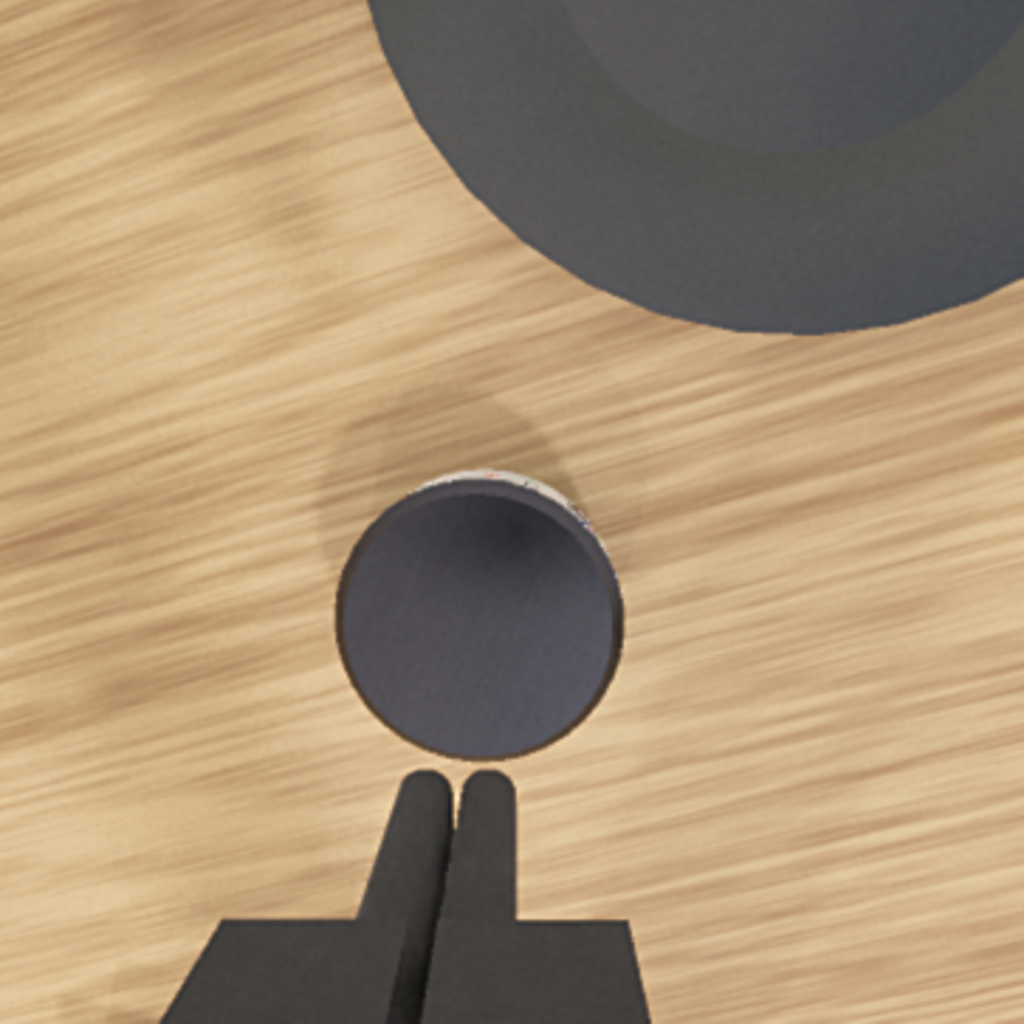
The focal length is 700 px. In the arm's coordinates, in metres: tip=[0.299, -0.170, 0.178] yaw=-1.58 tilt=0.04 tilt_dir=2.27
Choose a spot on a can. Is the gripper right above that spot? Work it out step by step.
Can: pixel (480, 616)
Spot straight below the gripper: (497, 634)
Error right in the image ≈ -0.005 m
Error up in the image ≈ 0.005 m
Image right, in the arm's axes = (cos(yaw), sin(yaw)) = (cos(-1.58), sin(-1.58)) = (-0.009, -1.000)
Image up, in the arm's axes = (-sin(yaw), cos(yaw)) = (1.000, -0.009)
Move = error right × image right + error up × image up = -0.005 × (-0.009, -1.000) + 0.005 × (1.000, -0.009) = (0.005, 0.005) m
New position = tip + move = (0.299, -0.170) + (0.005, 0.005) = (0.304, -0.165) m
Length of the move = √(0.005² + 0.005²) = 0.007 m
Lined up (within 0.02 m)? 0.007 < 0.02, so yes
